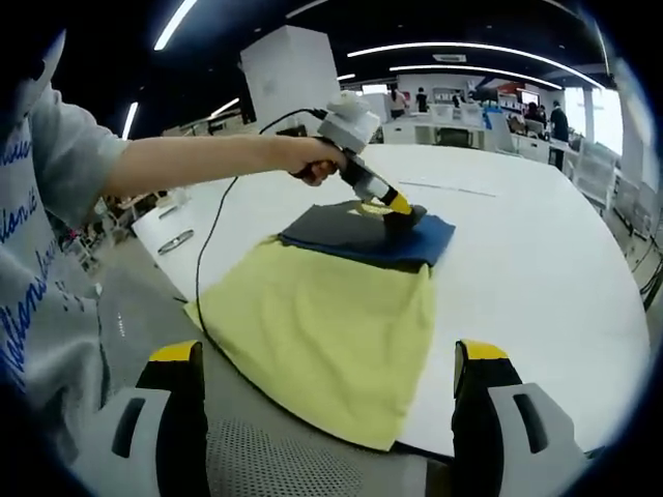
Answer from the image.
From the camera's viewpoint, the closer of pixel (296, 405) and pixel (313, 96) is pixel (296, 405).
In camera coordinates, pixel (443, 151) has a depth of thirty-three inches.
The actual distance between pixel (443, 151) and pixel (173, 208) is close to fifty-seven inches.
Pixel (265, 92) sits one hundred two inches from the camera.
